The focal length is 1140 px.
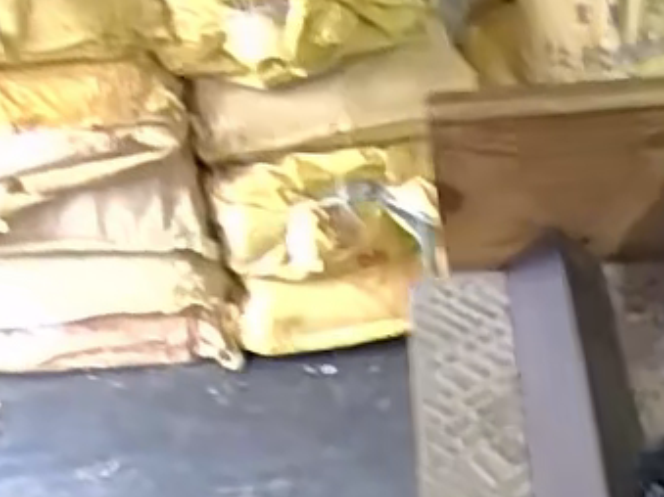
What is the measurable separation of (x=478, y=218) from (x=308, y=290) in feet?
4.30

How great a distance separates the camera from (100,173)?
181.9 centimetres

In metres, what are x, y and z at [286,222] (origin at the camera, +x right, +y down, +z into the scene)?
(-0.071, -0.042, 1.848)

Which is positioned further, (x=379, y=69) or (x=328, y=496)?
(x=379, y=69)

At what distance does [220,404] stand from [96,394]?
0.746ft

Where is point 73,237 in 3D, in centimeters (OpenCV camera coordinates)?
(-41.1, -1.6, 189.0)

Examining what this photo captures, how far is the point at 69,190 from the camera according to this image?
6.077 ft

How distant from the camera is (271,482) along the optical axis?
1.72 metres

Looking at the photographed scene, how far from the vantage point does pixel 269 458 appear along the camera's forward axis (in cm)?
175.5

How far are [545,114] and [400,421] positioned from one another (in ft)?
4.38

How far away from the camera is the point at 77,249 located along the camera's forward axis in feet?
6.22

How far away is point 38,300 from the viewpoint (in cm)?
194.6

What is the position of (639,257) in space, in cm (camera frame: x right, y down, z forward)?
(16.7, 0.4, 60.6)

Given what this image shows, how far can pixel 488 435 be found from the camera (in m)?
0.50

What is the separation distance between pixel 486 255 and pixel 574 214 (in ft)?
0.17

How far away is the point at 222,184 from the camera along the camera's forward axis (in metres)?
1.84

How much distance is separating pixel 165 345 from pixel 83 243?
0.23 metres

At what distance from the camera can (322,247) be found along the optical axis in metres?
1.83

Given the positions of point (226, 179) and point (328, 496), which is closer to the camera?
point (328, 496)

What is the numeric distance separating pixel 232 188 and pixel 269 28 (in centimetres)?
27.8
